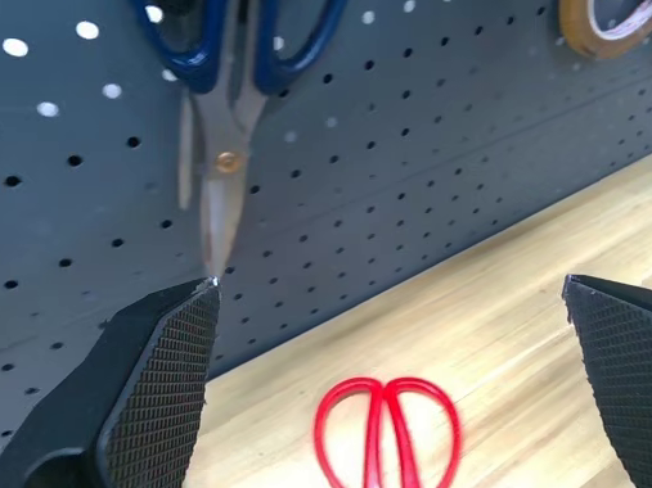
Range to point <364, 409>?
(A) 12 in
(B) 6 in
A
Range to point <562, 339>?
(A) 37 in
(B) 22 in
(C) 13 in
C
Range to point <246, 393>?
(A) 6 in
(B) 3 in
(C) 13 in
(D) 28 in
C
